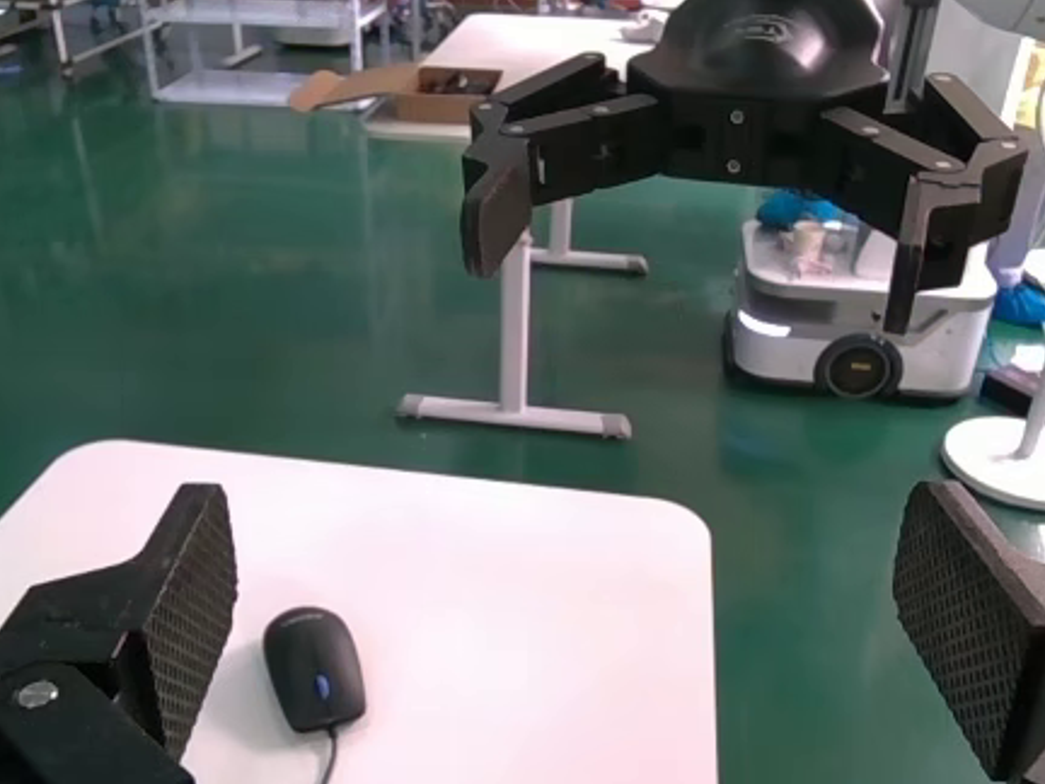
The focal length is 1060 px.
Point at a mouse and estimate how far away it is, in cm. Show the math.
Position in the image: (308, 642)
Edges: (295, 611), (333, 726)
Span in pixels = √((333 - 295)² + (726 - 611)²) = 121 px
Real span ≈ 7.3 cm
Depth = focal length · real span / span in pixels = 1060 · 7.3 / 121 = 64.0 cm
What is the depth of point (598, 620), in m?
0.722
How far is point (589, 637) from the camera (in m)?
0.707
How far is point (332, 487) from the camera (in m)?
0.833
